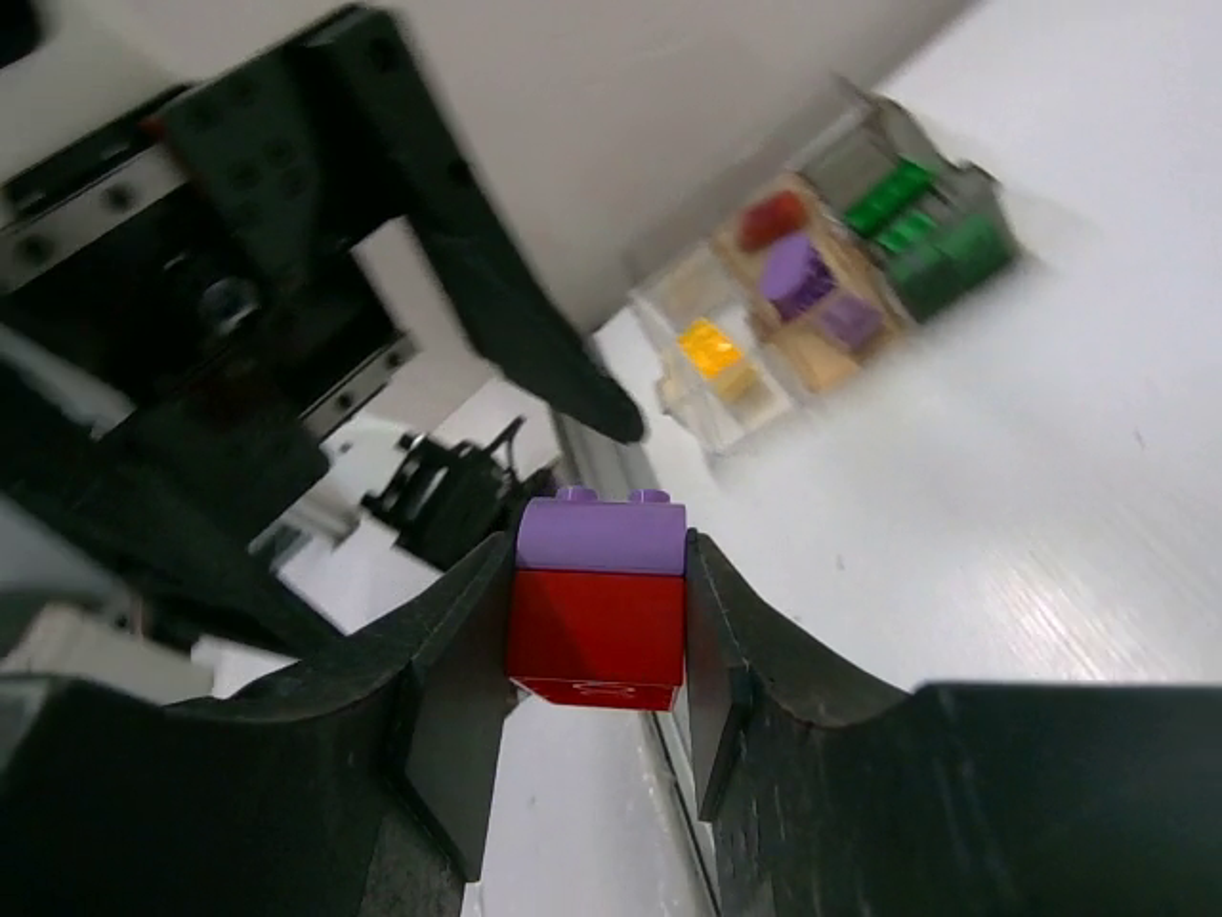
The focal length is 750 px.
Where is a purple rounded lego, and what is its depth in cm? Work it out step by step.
Position in the image: (579, 533)
Opposite edges: (520, 527), (684, 534)
Size in pixels = sqrt((684 - 520)**2 + (534 - 527)**2) = 164 px
True size ~ 3.0 cm
Distance from the camera = focal length * true size / size in pixels = 750 * 3.0 / 164 = 13.7 cm
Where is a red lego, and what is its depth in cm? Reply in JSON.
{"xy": [596, 639], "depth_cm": 13.1}
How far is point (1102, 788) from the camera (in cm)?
3.1
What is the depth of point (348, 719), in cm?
6.1
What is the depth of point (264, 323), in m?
0.20
